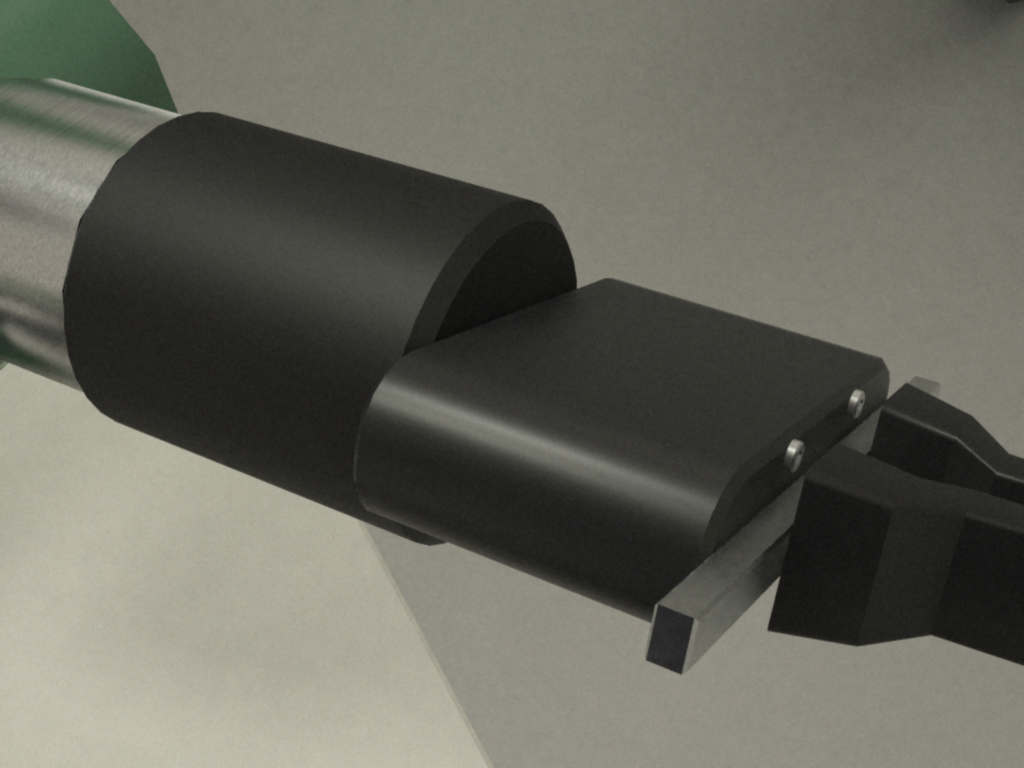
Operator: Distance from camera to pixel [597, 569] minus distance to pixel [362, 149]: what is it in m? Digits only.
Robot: -1.59
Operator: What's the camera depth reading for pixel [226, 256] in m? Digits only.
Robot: 0.26
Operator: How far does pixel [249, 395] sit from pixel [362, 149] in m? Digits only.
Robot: 1.57
